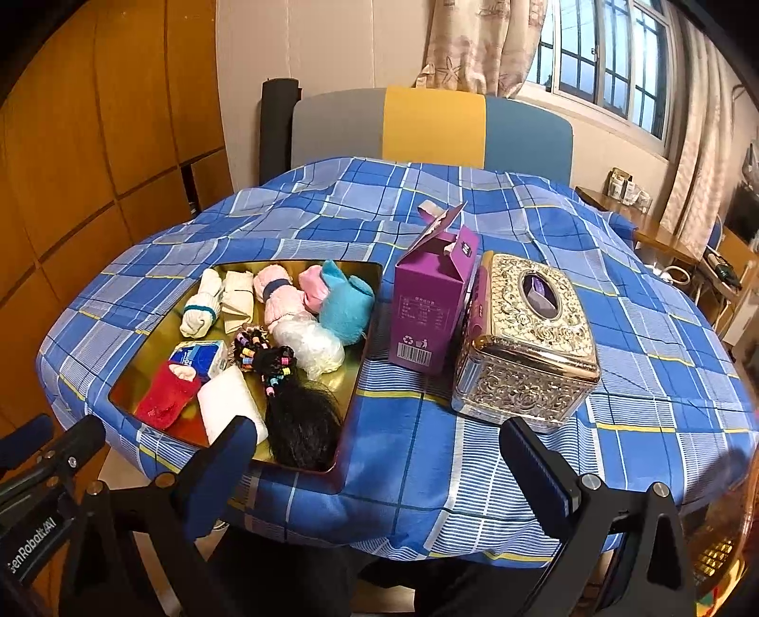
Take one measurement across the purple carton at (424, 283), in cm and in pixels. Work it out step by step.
Physical span ≈ 6.2 cm
Endpoints: (394, 276), (465, 294)
Apparent span = sqrt((465 - 394)^2 + (294 - 276)^2) = 73 px
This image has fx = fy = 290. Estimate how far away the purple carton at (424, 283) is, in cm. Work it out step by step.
Depth = focal length * physical span / apparent span = 290 * 6.2 / 73 = 24.6 cm
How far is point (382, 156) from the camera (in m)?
0.944
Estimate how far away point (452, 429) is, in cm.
25.4
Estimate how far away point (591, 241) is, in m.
0.534
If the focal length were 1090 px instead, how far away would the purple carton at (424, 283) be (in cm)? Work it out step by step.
Depth = focal length * physical span / apparent span = 1090 * 6.2 / 73 = 92.6 cm
